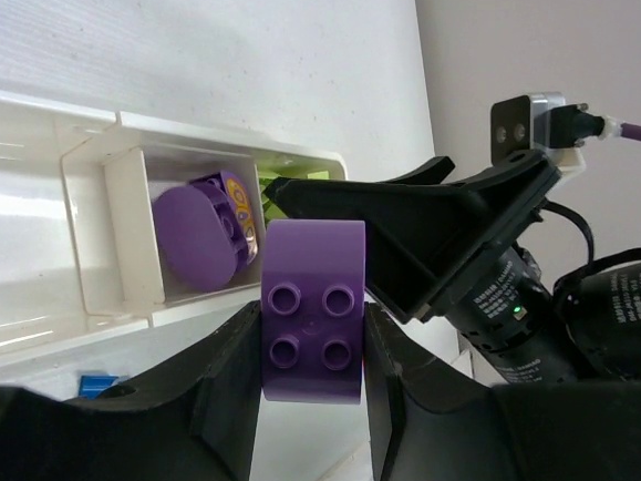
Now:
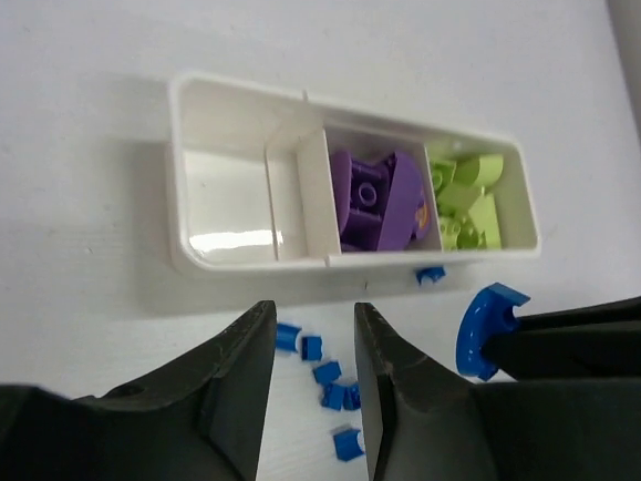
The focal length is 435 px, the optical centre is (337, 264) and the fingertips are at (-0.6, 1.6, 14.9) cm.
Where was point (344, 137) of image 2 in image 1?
[165, 151]
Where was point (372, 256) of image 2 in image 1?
[201, 303]
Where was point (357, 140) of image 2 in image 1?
[179, 154]
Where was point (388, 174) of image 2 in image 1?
[215, 197]
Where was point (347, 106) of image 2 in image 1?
[170, 130]
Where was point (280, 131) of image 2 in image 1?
[83, 145]
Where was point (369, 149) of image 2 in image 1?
[192, 160]
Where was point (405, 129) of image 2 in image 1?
[233, 148]
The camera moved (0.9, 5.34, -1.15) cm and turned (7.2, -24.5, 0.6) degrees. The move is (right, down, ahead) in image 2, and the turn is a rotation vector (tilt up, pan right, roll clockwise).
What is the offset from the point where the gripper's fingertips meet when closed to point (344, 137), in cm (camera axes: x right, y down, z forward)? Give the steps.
Same point in image 1: (165, 151)
Lens distortion: small
Corrected for the turn = (165, 151) rotated by (-7.2, 24.5, -0.6) degrees = (360, 215)
Disparity in y = 215 - 137 = 78 px
Pixels from centre = 215 - 264 = -49 px
Depth = (focal length * move down - pixels from centre * move ahead) / disparity = (435 * 5.34 - (-49) * (-1.15)) / 78 = (2322.9 - 56.35) / 78 = 2266.55 / 78 = 29.1 cm
Right of the camera = (x - centre x) * depth / focal length = (344 - 337) * 29.1 / 435 = 0.5 cm
Down from the camera = (y - centre y) * depth / focal length = (137 - 264) * 29.1 / 435 = -8.5 cm
From the fingertips = (right, down, depth) - fingertips = (0.5, -8.5, 29.1) - (-0.6, 1.6, 14.9) = (1.1, -10.1, 14.2) cm
Between the fingers? no
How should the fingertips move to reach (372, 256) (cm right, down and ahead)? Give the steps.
Same point in image 1: (201, 303)
Lens distortion: small
Corrected for the turn = (201, 303) rotated by (-7.2, 24.5, -0.6) degrees = (392, 358)
Disparity in y = 358 - 256 = 102 px
Pixels from centre = 358 - 264 = 94 px
Depth = (focal length * move down - pixels from centre * move ahead) / disparity = (435 * 5.34 - 94 * (-1.15)) / 102 = (2322.9 - (-108.1)) / 102 = 2431 / 102 = 23.8 cm
Right of the camera = (x - centre x) * depth / focal length = (372 - 337) * 23.8 / 435 = 1.9 cm
Down from the camera = (y - centre y) * depth / focal length = (256 - 264) * 23.8 / 435 = -0.4 cm
From the fingertips = (right, down, depth) - fingertips = (1.9, -0.4, 23.8) - (-0.6, 1.6, 14.9) = (2.5, -2.0, 8.9) cm
Between the fingers? no
